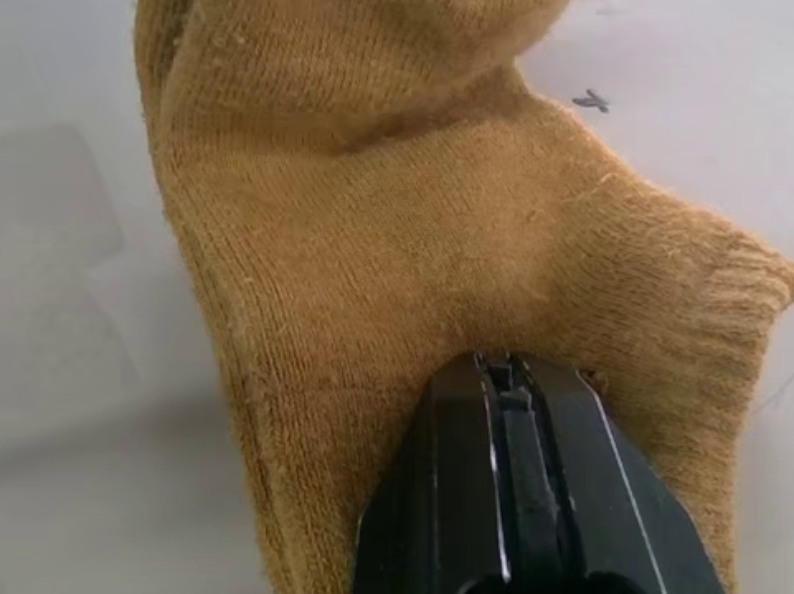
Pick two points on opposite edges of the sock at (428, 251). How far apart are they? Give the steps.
Real span: about 7.4 cm
Edge pixels: (198, 300), (678, 200)
Span in pixels = sqrt((678 - 198)^2 + (300 - 200)^2) = 490 px
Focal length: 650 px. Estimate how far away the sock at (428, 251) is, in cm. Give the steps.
Distance from the camera = focal length * real span / span in pixels = 650 * 7.4 / 490 = 9.8 cm
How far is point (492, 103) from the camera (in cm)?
11.5
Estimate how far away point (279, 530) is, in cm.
7.8
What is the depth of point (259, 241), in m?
0.089
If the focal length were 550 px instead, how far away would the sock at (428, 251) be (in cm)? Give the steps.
Distance from the camera = focal length * real span / span in pixels = 550 * 7.4 / 490 = 8.3 cm
